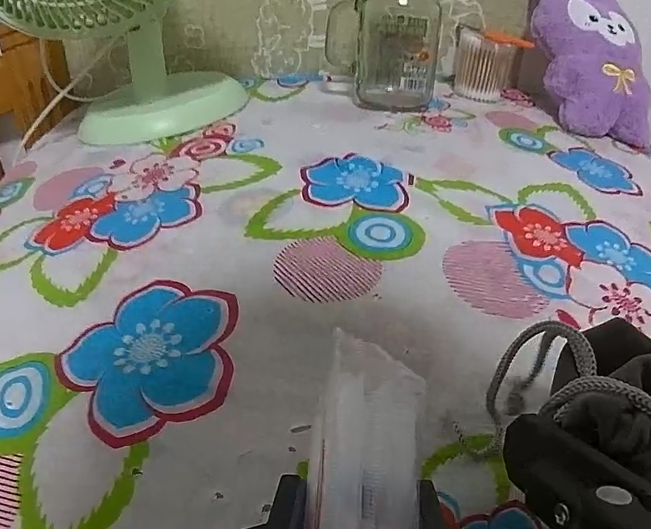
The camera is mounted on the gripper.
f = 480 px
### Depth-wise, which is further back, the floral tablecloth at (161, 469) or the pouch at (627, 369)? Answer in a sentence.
The floral tablecloth is farther.

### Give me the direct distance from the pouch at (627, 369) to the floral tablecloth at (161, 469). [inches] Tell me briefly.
Around 6.0 inches.

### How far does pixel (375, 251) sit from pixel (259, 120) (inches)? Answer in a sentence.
I'd say 8.9 inches.

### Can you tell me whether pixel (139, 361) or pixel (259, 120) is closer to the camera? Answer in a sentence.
Pixel (139, 361) is closest.

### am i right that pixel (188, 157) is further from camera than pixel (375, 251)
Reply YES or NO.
YES.

